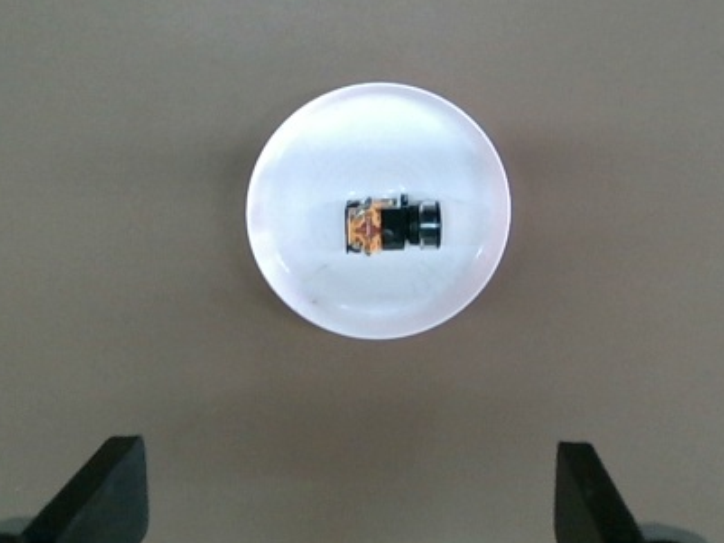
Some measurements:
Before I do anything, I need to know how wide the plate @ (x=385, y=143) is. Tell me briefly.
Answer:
0.186 meters or so.
